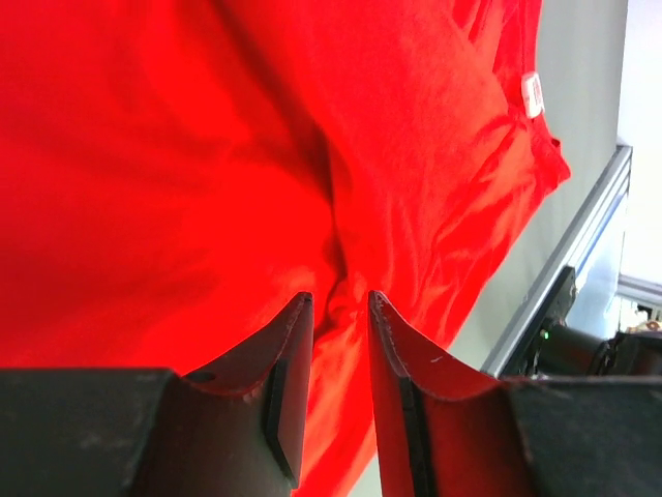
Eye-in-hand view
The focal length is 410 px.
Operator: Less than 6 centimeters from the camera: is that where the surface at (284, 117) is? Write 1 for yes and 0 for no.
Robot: 0
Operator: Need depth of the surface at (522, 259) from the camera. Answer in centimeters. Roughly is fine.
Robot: approx. 38 centimeters
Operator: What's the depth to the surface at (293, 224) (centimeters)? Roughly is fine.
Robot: approx. 17 centimeters
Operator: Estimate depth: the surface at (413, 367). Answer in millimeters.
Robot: approx. 83 millimeters
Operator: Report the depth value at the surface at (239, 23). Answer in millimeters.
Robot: approx. 131 millimeters
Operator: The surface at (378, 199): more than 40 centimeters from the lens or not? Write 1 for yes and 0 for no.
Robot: 0
